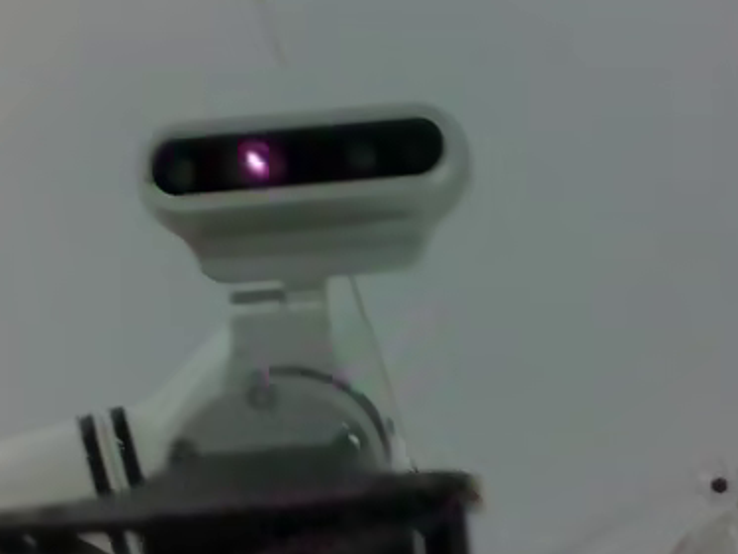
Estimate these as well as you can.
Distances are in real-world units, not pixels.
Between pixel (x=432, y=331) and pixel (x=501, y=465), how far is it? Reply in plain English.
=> Roughly 99 millimeters.
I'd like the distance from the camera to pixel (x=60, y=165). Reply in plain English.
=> It's roughly 757 millimeters from the lens.
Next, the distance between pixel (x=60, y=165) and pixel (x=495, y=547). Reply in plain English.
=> The distance is about 372 millimeters.
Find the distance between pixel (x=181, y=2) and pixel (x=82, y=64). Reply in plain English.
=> That's roughly 73 millimeters.
